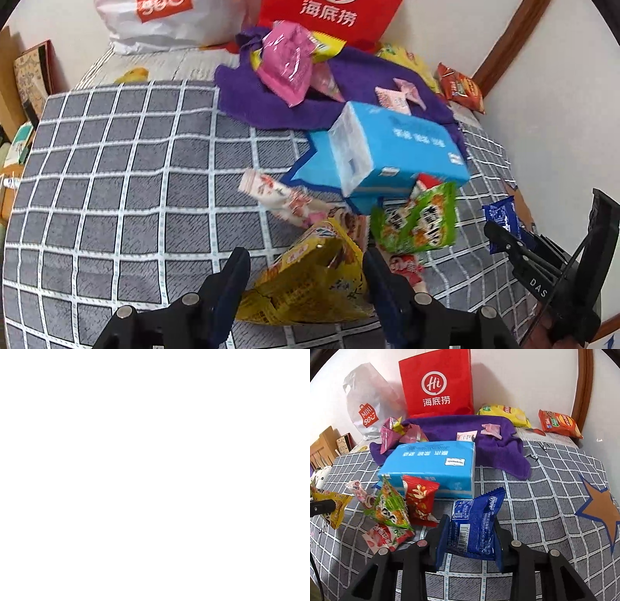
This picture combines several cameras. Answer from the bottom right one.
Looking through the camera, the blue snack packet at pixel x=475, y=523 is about 4 in away.
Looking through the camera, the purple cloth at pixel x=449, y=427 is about 16 in away.
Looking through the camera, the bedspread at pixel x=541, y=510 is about 7 in away.
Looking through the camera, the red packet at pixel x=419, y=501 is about 6 in away.
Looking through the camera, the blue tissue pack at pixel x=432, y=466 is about 7 in away.
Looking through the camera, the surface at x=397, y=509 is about 6 in away.
